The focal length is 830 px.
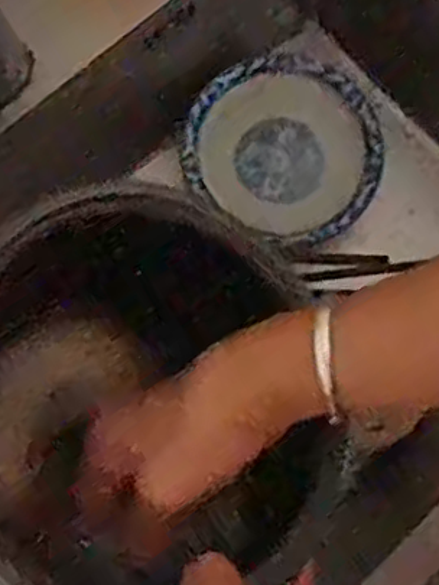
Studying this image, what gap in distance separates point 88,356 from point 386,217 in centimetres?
29.5

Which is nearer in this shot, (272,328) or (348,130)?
(272,328)

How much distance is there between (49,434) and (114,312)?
0.08 m

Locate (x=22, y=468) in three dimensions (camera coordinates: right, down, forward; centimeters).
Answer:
(-10.4, 9.3, 46.0)

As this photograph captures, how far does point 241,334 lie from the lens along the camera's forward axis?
1.275ft

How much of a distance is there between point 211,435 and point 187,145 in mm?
316

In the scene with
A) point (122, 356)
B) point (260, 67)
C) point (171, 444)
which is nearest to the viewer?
point (171, 444)

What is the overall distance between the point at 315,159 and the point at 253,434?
337mm

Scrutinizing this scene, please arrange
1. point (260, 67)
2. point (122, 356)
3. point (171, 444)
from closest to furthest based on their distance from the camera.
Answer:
point (171, 444) < point (122, 356) < point (260, 67)

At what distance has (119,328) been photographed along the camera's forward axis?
20.16 inches

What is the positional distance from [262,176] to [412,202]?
12.5cm

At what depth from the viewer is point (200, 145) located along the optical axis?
661 millimetres

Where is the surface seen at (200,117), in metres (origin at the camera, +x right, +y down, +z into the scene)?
(-0.016, -0.139, 0.655)

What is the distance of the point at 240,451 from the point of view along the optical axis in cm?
38.6

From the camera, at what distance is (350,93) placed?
652 mm

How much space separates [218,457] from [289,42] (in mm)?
386

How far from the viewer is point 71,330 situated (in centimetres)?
49.5

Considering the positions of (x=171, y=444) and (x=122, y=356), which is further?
(x=122, y=356)

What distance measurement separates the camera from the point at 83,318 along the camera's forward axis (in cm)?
50.0

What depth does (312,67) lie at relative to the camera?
2.147 ft

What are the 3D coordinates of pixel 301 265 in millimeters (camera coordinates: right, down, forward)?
(62, -21, 635)

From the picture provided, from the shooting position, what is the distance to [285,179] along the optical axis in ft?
2.20

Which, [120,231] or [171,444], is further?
[120,231]
